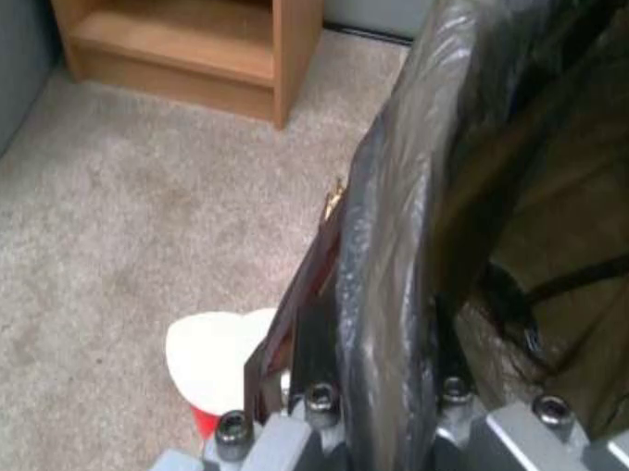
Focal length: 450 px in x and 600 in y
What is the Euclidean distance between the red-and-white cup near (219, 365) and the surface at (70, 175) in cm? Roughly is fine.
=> The distance is about 45 cm.
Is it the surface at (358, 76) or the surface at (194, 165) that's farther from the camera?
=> I'd go with the surface at (358, 76).
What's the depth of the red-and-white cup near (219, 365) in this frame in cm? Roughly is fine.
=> The depth is 42 cm.
